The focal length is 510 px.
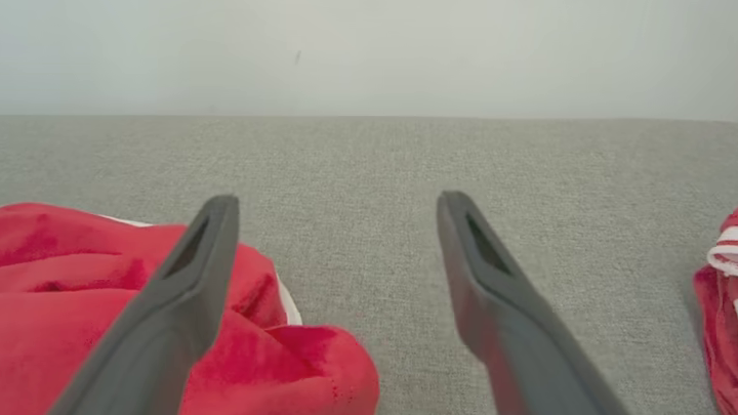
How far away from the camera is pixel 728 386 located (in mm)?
212

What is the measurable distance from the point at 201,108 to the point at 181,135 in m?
0.223

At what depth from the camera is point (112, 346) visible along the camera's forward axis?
71mm

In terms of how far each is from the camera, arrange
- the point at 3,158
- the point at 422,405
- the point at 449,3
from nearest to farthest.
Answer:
the point at 422,405 → the point at 3,158 → the point at 449,3

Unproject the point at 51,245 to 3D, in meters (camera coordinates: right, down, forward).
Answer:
(-0.150, 0.018, 0.232)

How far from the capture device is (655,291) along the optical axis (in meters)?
0.262

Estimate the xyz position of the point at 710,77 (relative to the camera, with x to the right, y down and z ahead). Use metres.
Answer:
(0.379, -0.145, 0.555)

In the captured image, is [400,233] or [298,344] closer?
[298,344]

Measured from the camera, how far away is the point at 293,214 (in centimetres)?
31.4

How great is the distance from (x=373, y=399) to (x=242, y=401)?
4.4cm

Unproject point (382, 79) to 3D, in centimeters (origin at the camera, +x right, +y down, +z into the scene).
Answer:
(1.6, -15.1, 58.6)

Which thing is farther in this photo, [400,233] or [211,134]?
[211,134]

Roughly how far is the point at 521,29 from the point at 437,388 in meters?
0.442

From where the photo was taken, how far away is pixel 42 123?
43.7cm

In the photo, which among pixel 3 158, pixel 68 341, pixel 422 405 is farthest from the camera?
pixel 3 158

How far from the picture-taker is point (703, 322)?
24.7 cm

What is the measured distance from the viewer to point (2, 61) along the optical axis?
60.4 centimetres

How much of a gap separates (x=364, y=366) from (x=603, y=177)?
0.252m

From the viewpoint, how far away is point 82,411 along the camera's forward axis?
0.202 ft

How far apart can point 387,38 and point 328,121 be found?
0.171m

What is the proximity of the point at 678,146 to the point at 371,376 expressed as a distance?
343 millimetres

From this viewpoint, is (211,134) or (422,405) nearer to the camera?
(422,405)

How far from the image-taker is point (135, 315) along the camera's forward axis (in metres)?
0.077
